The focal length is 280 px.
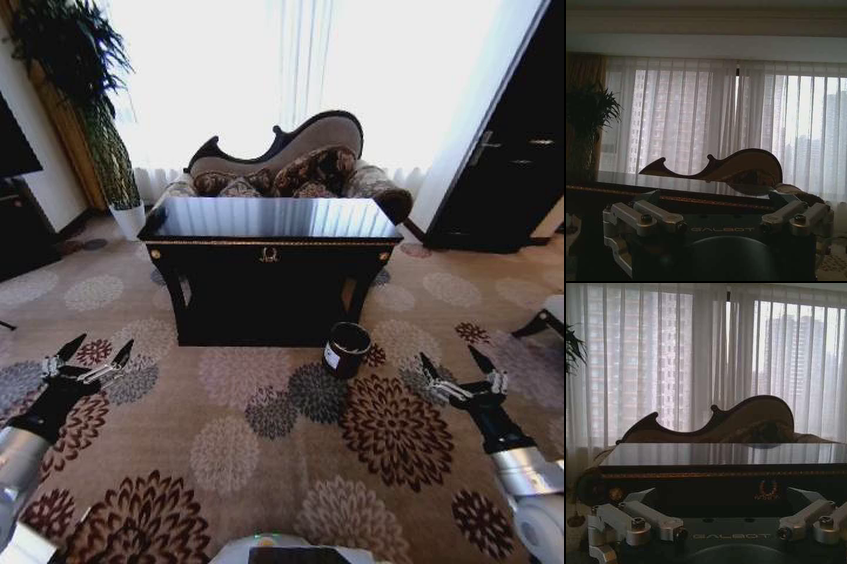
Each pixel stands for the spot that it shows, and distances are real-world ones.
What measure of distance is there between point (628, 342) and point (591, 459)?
1.307m

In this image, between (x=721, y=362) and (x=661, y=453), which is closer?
(x=661, y=453)

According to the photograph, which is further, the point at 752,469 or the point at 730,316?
the point at 730,316

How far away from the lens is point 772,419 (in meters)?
2.489

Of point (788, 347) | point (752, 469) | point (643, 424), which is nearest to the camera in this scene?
point (752, 469)

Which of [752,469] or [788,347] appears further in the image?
[788,347]

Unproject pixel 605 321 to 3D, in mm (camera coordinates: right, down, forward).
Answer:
(-1051, -1058, 2946)

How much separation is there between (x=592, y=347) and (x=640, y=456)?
2.333 meters

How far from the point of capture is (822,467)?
39.81 inches

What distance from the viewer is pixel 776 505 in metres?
1.004

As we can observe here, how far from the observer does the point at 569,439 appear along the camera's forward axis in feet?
9.902

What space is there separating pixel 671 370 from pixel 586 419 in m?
1.060

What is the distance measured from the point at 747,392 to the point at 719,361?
0.478 meters

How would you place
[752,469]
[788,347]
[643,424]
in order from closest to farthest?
[752,469] → [643,424] → [788,347]

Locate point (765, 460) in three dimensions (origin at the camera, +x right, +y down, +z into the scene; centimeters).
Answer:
(21.6, 13.7, 103.6)

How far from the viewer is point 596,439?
305.0cm

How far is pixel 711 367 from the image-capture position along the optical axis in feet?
10.502

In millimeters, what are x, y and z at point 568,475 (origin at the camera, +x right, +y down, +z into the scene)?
(-1505, 570, 3053)

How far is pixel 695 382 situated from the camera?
3185 millimetres

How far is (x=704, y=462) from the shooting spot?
3.189 feet

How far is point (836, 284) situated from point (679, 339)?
1.768m

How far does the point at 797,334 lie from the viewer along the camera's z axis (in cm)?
336.4

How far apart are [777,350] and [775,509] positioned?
268.3 cm
